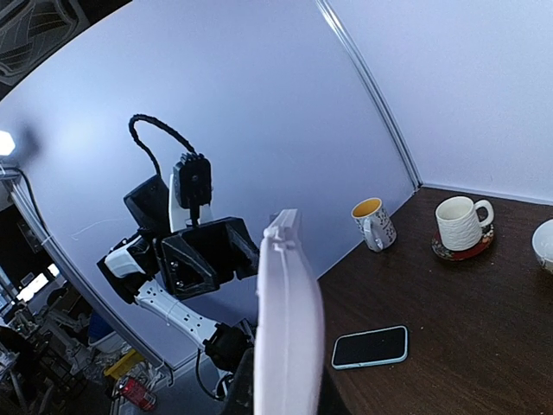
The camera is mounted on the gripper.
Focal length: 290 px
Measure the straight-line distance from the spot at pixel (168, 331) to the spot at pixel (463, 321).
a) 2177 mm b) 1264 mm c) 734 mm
c)
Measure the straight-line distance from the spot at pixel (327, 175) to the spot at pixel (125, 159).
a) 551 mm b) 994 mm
a)
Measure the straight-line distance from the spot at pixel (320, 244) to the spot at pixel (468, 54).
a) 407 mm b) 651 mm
b)
